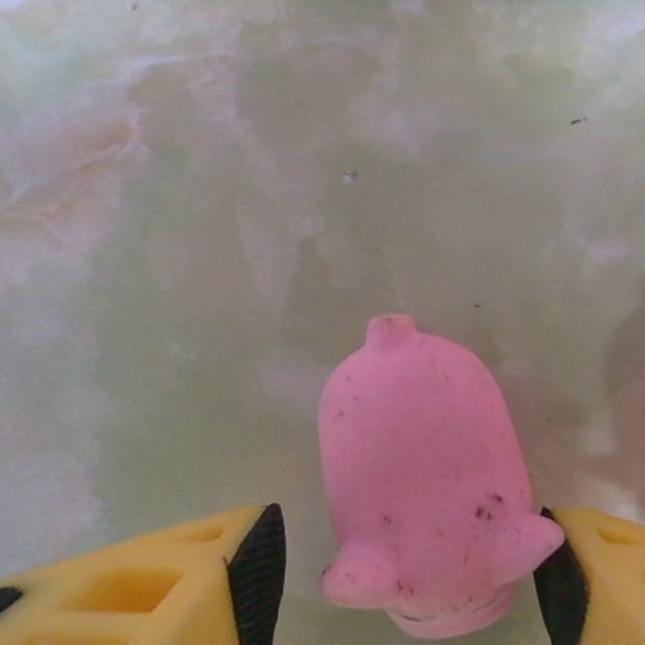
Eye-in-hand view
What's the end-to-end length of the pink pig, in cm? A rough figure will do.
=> About 5cm.
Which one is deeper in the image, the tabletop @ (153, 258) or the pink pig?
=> The tabletop.
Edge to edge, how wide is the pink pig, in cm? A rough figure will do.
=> About 3cm.
